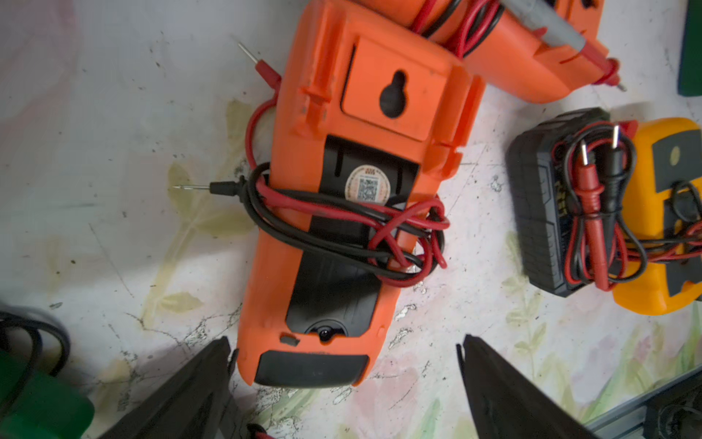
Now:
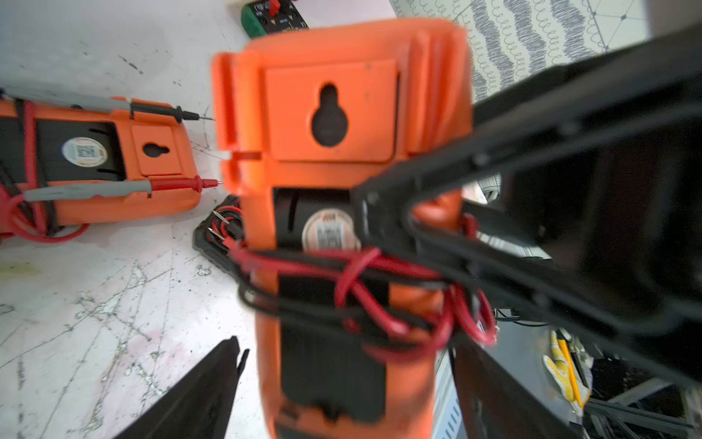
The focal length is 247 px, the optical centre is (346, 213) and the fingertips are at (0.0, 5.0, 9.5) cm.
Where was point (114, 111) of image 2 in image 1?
out of view
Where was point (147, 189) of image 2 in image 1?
[578, 49]
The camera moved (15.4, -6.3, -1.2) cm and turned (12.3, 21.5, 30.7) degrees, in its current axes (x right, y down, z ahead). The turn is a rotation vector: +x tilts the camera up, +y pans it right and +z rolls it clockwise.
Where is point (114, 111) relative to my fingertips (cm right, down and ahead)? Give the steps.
In image 1: out of view, so can't triangulate
Depth ~ 17.7 cm
Right of the camera ~ -16.7 cm
Down from the camera ~ -6.9 cm
Offset = (right, down, depth) - fingertips = (-16.7, -6.9, 17.7) - (0.0, 5.0, 9.5) = (-16.7, -11.9, 8.2) cm
Between the fingers? no
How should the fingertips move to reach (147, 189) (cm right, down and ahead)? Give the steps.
In image 1: (578, 49)
Lens distortion: small
With the camera's turn undone = (578, 49) rotated by (-12.3, -21.5, -30.7) degrees = (364, 87)
Shift in x = 364 - 147 = 217 px
Pixels from centre = 364 - 346 = 18 px
Depth = (focal length * move right - pixels from centre * move ahead) / shift = (247 * 15.4 - 18 * (-1.2)) / 217 = (3803.8 - (-21.6)) / 217 = 3825.4 / 217 = 17.6 cm
Right of the camera = (x - centre x) * depth / focal length = (147 - 346) * 17.6 / 247 = -14.2 cm
Down from the camera = (y - centre y) * depth / focal length = (189 - 213) * 17.6 / 247 = -1.7 cm
Offset = (right, down, depth) - fingertips = (-14.2, -1.7, 17.6) - (0.0, 5.0, 9.5) = (-14.2, -6.7, 8.1) cm
Between the fingers? no
